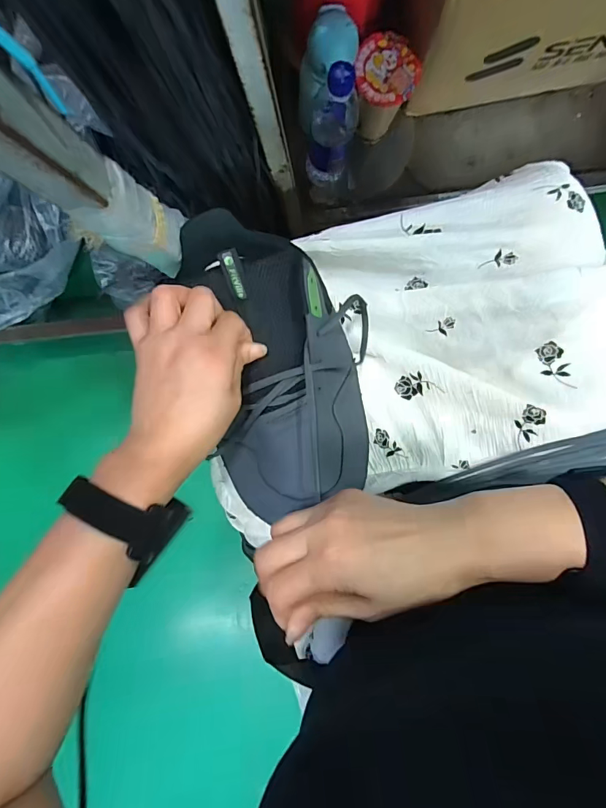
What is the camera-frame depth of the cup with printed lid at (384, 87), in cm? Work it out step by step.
Opposite edges: (375, 32), (381, 138)
Actual size parallel to the image plane ~ 15.4 cm
Apparent size = sqrt((381 - 375)**2 + (138 - 32)**2) = 106 px
Focal length ~ 400 px
Depth = focal length * actual size / apparent size = 400 * 15.4 / 106 = 58.1 cm
